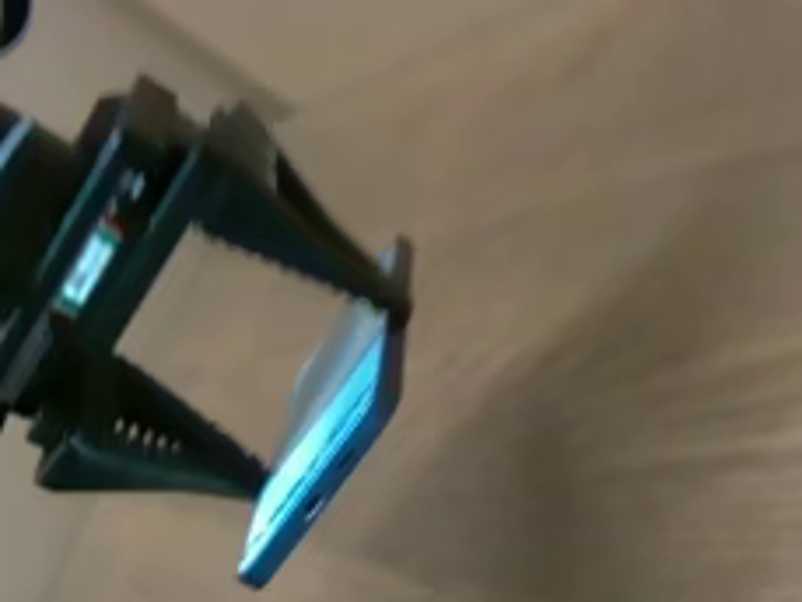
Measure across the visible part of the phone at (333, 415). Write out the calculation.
Actual span ≈ 8.6 cm
Edges: (241, 577), (389, 318)
Apparent span = sqrt((389 - 241)^2 + (577 - 318)^2) = 298 px
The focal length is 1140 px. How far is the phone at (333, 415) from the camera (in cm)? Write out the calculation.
Depth = focal length * actual span / apparent span = 1140 * 8.6 / 298 = 32.9 cm
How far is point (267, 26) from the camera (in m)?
0.897
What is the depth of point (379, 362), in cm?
32.5
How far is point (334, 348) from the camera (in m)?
0.368
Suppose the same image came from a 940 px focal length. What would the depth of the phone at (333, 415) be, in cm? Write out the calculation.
Depth = focal length * actual span / apparent span = 940 * 8.6 / 298 = 27.1 cm
